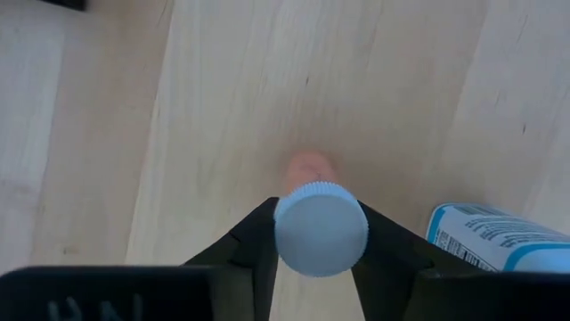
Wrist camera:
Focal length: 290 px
**Distance of the small pinkish bottle at (321, 229) from camera < 20 centimetres?
(A) Yes (B) No**
(A)

**Check which of point (418, 272) and point (532, 102) is farther from the camera.
(A) point (418, 272) (B) point (532, 102)**
(B)

**If I'm looking through this camera, how far away is point (63, 195)?
(A) 14.5 centimetres (B) 10.0 centimetres**
(A)

**Range to point (382, 78)?
(A) 6.1 centimetres (B) 1.3 centimetres (C) 13.4 centimetres (D) 2.8 centimetres**
(C)

**Along the viewing direction, how far away is point (493, 209)?
(A) 6.1 centimetres (B) 12.9 centimetres**
(B)

